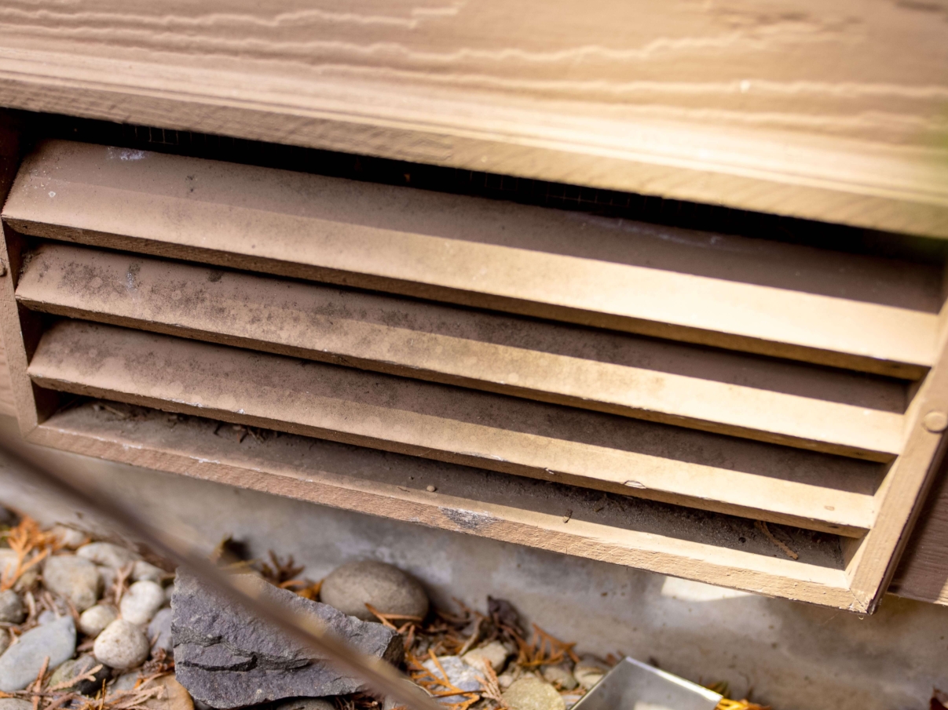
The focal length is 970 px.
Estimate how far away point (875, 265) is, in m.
0.34
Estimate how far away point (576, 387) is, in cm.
36.6
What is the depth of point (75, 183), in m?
0.38
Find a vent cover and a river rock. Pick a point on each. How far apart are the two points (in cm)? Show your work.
Vent cover: pixel (485, 324), depth ≈ 37.4 cm
River rock: pixel (261, 650), depth ≈ 42.6 cm
Offset across the image ≈ 16.5 cm
Depth offset = 42.6 − 37.4 = 5.2 cm
Straight-line distance = √(offset across the image² + depth offset²) = √(16.5² + 5.2²) = 17.3 cm
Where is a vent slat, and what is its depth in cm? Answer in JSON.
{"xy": [485, 255], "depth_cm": 35.5}
